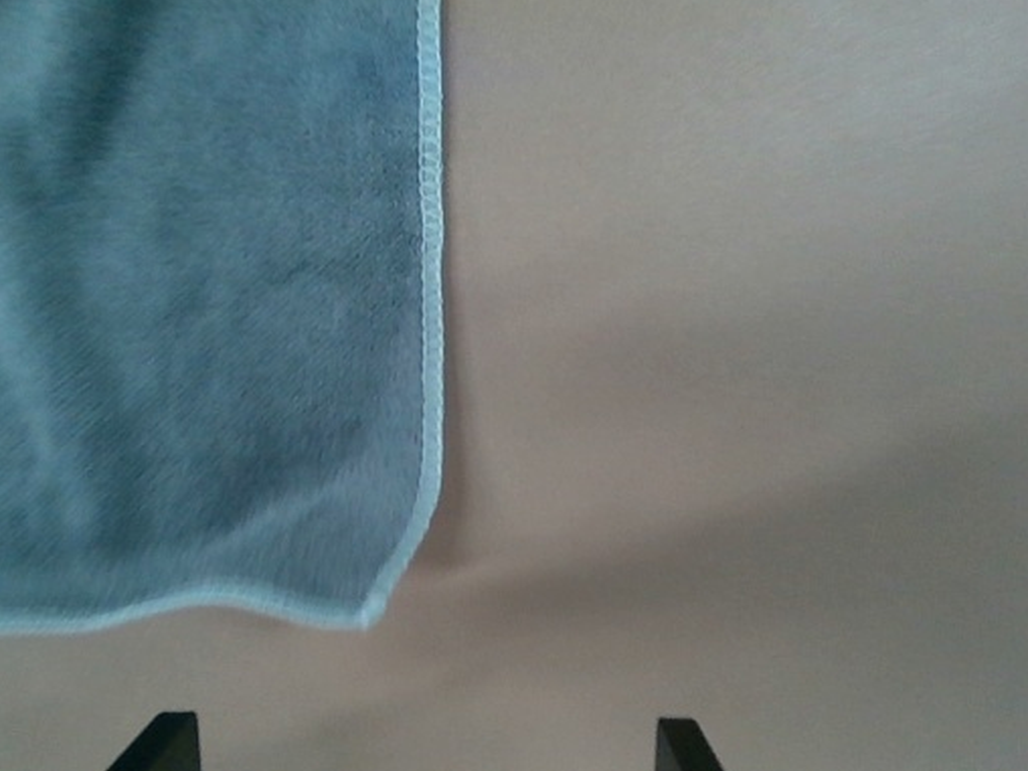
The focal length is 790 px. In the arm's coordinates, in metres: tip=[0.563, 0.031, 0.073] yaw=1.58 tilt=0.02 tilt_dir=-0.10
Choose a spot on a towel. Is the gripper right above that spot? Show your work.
Towel: pixel (138, 191)
Going straight down, the gripper lands at: (448, 618)
Gap right in the image ≈ -0.081 m
Gap up in the image ≈ 0.123 m
Image right, in the arm's axes = (cos(yaw), sin(yaw)) = (cos(1.58), sin(1.58)) = (-0.009, 1.000)
Image up, in the arm's axes = (-sin(yaw), cos(yaw)) = (-1.000, -0.009)
Move = gap right · image right + gap up · image up = -0.081 · (-0.009, 1.000) + 0.123 · (-1.000, -0.009) = (-0.122, -0.082) m
Goal = tip + move = (0.563, 0.031) + (-0.122, -0.082) = (0.441, -0.051) m
Length of the move = √((-0.122)² + (-0.082)²) = 0.147 m
Lined up (within 0.02 m)? 0.147 ≥ 0.02, so no
